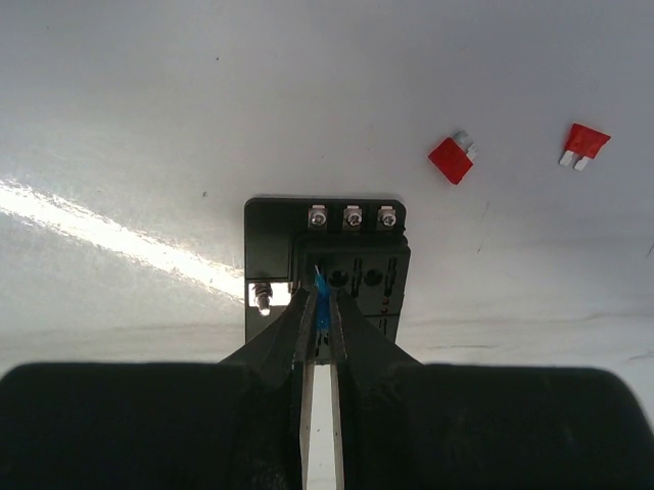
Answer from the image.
Euclidean the surface at (456, 204)–the surface at (329, 28): 3.7 in
farther from lens, the surface at (329, 28) or the surface at (604, 109): the surface at (604, 109)
the surface at (31, 44) range from camera: 5.3 in
viewer distance to the surface at (186, 274): 7.0 in
Euclidean the surface at (604, 109)–the surface at (364, 256): 5.2 in
